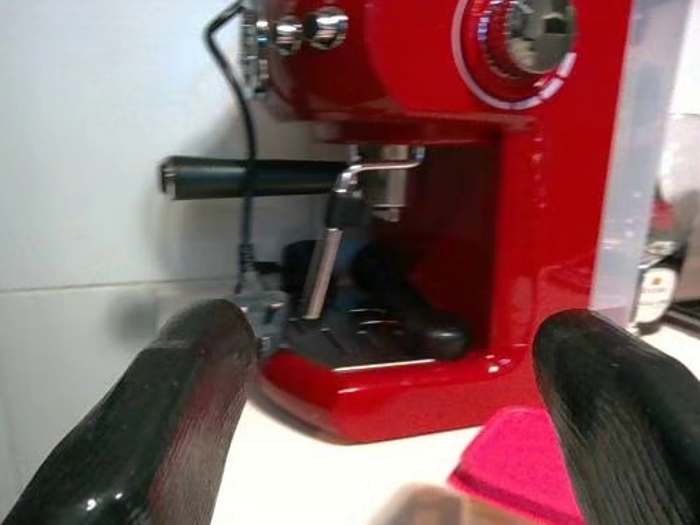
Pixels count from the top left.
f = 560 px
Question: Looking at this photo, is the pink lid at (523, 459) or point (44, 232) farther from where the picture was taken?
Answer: The more distant is point (44, 232).

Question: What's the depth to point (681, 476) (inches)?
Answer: It's roughly 2.3 inches from the lens.

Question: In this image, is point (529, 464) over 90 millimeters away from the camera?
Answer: yes

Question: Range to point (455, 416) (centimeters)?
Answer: The depth is 34.5 centimeters.

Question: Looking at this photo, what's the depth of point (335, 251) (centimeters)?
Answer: Somewhere near 33.1 centimeters.

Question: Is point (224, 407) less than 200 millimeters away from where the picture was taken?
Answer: yes

